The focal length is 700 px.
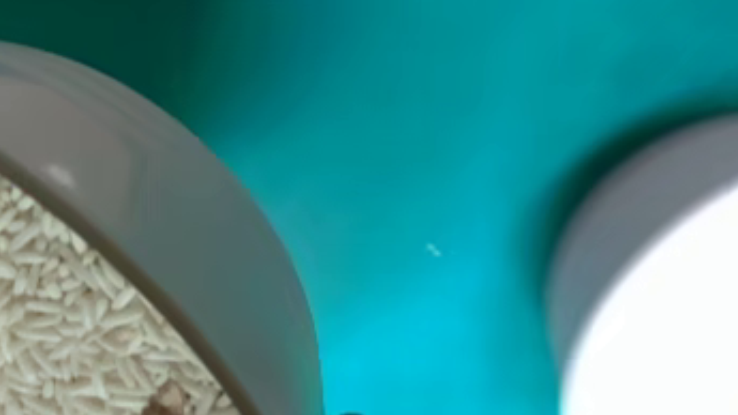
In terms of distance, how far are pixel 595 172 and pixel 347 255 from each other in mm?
70

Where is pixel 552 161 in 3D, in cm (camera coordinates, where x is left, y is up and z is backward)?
(-4.8, 1.2, -18.6)

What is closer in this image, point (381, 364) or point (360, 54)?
point (360, 54)

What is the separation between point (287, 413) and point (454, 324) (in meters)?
0.14

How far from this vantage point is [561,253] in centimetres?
19.2

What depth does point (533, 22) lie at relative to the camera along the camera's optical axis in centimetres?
16.7

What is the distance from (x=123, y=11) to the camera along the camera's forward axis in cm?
15.6

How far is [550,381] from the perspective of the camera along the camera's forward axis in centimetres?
22.3

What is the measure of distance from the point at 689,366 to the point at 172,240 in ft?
0.45

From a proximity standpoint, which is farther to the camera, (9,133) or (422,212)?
(422,212)

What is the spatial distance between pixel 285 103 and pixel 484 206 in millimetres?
61

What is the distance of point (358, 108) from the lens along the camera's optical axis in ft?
0.57

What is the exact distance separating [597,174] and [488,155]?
0.03 m

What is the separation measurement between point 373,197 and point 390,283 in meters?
0.03

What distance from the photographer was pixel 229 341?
73 mm

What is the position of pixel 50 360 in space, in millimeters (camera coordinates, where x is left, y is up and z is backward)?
(54, -26, -115)

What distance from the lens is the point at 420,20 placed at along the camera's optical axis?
0.16 meters

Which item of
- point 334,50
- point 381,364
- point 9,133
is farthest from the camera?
point 381,364

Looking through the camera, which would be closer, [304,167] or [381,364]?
[304,167]

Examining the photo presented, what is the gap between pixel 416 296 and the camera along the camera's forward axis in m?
0.20

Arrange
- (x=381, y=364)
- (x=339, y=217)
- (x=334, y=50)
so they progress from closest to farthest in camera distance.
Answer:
(x=334, y=50) < (x=339, y=217) < (x=381, y=364)

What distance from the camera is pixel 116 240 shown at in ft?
0.22

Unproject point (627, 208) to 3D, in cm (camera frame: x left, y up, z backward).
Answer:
(-6.1, 0.0, -16.9)
